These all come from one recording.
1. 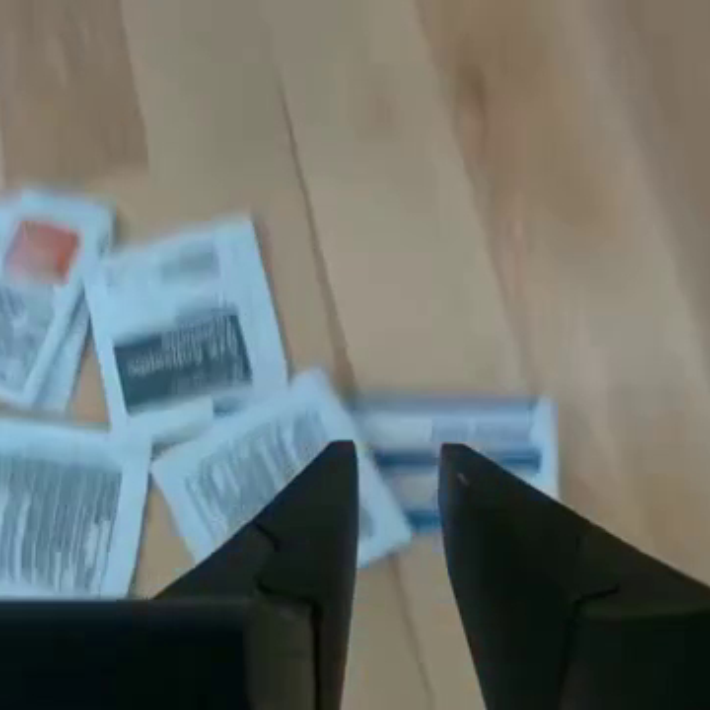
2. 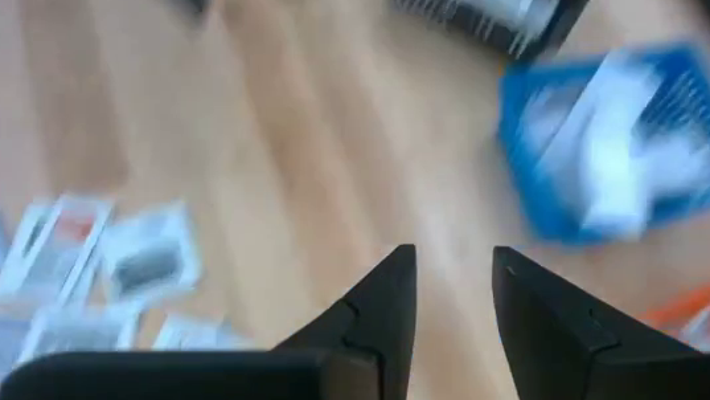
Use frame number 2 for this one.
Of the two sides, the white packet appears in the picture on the left.
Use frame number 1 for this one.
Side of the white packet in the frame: left.
